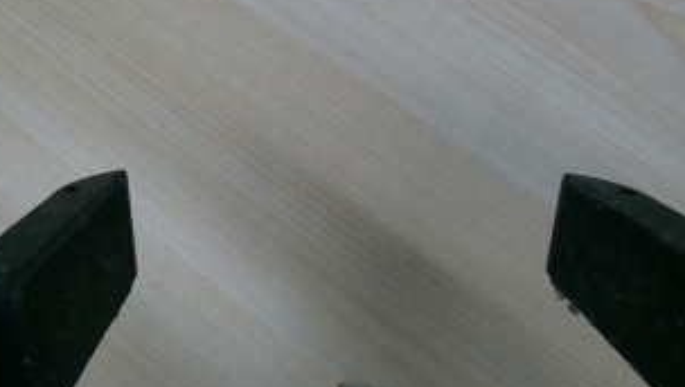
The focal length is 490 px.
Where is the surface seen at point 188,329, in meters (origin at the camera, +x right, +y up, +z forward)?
(-0.049, -0.043, 0.153)

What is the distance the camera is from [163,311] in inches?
6.06

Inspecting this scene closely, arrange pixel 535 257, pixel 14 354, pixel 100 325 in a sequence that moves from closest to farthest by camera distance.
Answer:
1. pixel 14 354
2. pixel 100 325
3. pixel 535 257

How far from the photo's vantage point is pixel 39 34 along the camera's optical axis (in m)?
0.163

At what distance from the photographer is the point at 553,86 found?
0.512 ft

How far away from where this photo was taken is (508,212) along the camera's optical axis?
0.153m

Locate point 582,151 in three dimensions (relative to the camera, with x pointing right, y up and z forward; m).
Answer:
(0.072, 0.013, 0.154)

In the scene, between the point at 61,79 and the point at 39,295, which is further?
the point at 61,79

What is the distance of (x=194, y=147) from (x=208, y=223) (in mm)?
26

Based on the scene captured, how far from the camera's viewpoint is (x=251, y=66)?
16.0 centimetres

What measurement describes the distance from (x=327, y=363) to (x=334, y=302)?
1.8cm

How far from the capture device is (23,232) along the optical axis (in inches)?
2.65

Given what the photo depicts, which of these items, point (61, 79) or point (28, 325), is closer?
point (28, 325)

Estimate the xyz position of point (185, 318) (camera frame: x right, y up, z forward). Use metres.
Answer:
(-0.050, -0.040, 0.153)

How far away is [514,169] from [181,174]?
105 mm

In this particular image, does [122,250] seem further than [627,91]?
No

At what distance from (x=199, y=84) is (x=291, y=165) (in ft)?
0.139

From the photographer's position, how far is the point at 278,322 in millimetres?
153

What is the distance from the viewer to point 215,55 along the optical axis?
0.160m

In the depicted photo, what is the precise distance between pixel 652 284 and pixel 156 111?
142mm

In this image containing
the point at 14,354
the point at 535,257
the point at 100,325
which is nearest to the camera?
the point at 14,354

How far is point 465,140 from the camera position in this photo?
156mm
